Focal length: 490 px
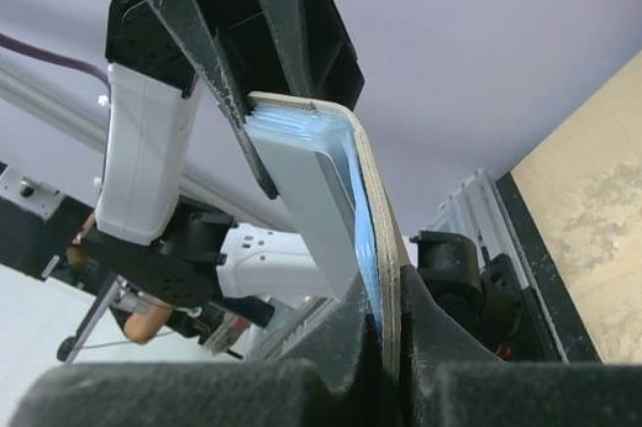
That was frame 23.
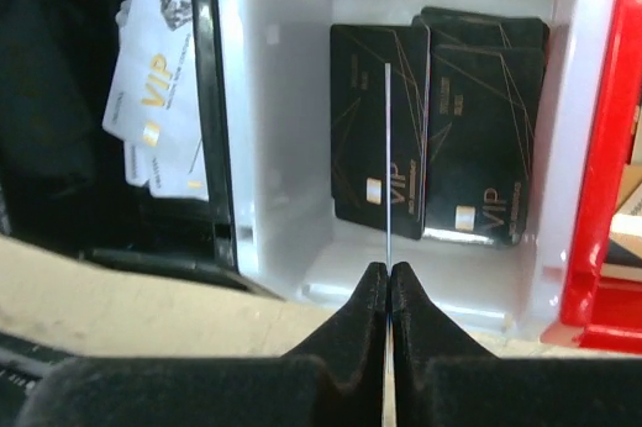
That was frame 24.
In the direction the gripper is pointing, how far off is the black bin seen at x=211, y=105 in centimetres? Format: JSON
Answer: {"value_cm": 5.6}
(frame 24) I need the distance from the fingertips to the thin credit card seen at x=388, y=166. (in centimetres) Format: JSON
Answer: {"value_cm": 7.8}
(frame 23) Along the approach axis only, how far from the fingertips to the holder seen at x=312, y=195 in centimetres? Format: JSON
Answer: {"value_cm": 3.4}
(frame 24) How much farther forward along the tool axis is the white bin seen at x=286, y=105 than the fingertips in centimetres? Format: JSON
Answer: {"value_cm": 7.2}
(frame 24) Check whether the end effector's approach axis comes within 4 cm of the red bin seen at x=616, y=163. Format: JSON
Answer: {"value": false}
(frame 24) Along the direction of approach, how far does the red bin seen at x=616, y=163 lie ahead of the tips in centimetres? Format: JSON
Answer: {"value_cm": 2.1}
